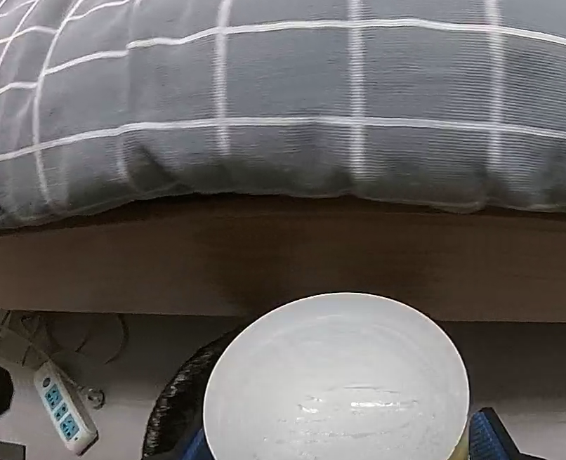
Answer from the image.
How much distance separates the camera from point 166,352? About 64.7 cm
Between point 214,218 and point 499,402, how much farther out is the latter? About 28.1 cm
How much further away from here is point 59,399 than point 441,231? About 40.4 cm
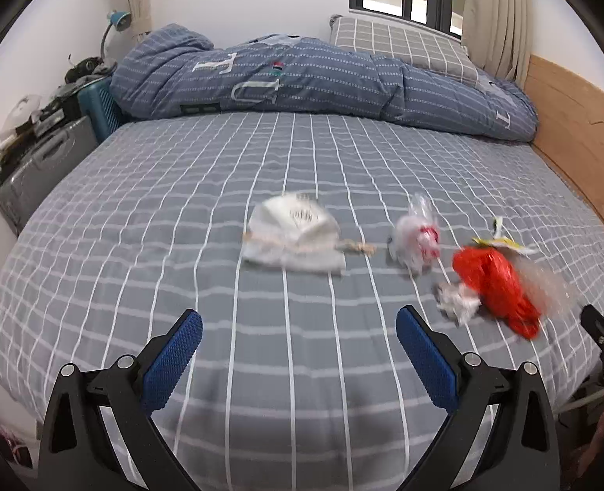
How much distance separates the camera from point 224,190? About 35.7 cm
Between point 239,186 and point 426,89, how much farther out is the latter? About 21.7 cm
